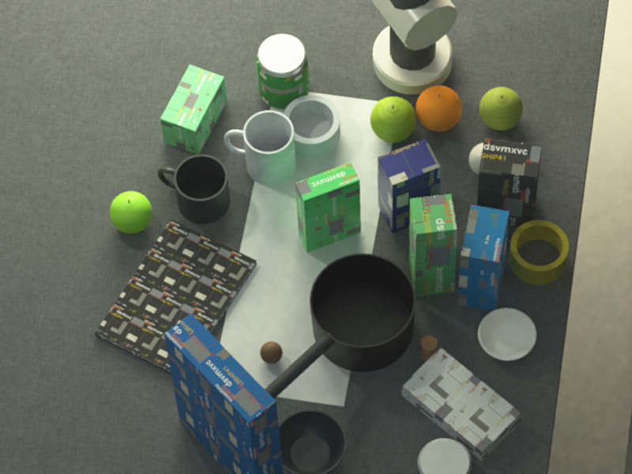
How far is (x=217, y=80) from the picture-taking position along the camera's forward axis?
415.8cm

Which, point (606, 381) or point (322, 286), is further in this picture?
point (606, 381)

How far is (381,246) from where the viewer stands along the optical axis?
4084mm

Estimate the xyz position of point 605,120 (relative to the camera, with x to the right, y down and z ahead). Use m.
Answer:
(0.591, -0.238, 5.016)

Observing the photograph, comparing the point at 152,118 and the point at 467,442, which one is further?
the point at 152,118

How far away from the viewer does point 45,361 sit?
13.114 feet

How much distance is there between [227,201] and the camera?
4107mm

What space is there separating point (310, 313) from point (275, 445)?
0.950 feet

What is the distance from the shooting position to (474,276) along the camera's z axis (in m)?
3.931

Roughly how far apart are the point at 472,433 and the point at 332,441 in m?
0.224

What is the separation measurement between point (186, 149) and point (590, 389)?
3.364 ft

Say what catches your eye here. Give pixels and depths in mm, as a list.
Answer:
- cylinder [427, 347]: 3944 mm
- box [432, 245]: 3889 mm

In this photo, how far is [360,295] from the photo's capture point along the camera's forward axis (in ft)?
13.238

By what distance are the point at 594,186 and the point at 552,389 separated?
1069 mm

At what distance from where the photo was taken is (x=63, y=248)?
4098 mm

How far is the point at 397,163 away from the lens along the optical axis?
3972 mm

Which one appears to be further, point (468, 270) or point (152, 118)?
point (152, 118)

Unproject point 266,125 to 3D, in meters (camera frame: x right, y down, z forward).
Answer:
(-0.083, -0.188, 4.128)
